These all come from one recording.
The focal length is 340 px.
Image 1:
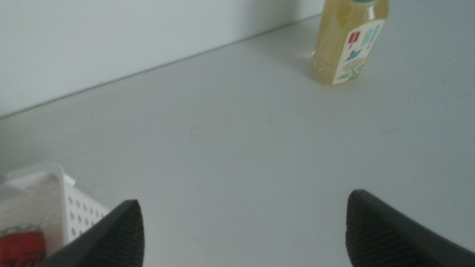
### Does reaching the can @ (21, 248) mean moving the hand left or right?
left

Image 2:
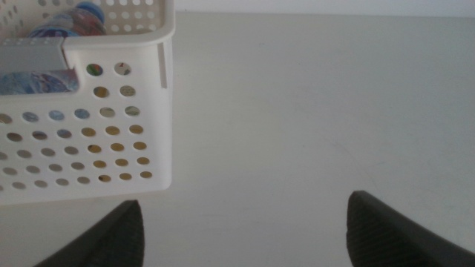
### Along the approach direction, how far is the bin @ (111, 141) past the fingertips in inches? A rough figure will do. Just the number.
5

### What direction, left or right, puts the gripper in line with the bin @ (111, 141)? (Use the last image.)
left

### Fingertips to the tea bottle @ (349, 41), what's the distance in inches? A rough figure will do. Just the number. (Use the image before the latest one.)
12

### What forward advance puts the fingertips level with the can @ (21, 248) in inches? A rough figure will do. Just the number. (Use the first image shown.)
7

